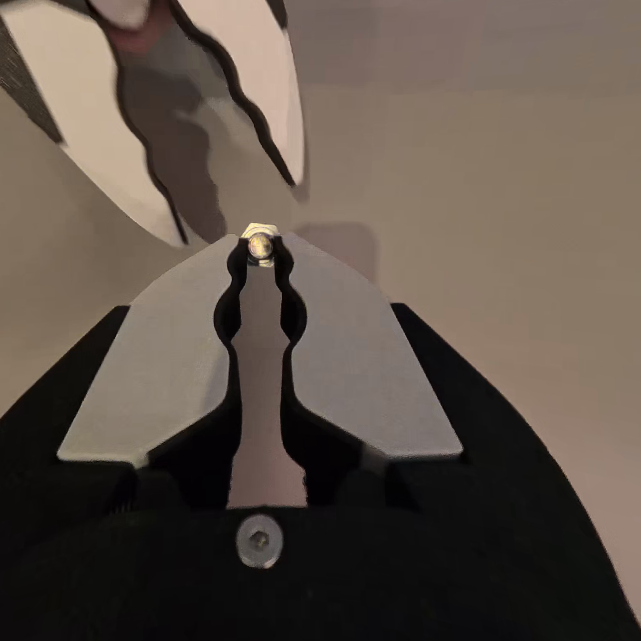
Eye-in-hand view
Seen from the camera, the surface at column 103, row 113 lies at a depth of 117 millimeters.
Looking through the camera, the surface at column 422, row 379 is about 83 millimeters away.
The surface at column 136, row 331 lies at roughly 85 millimeters from the camera.
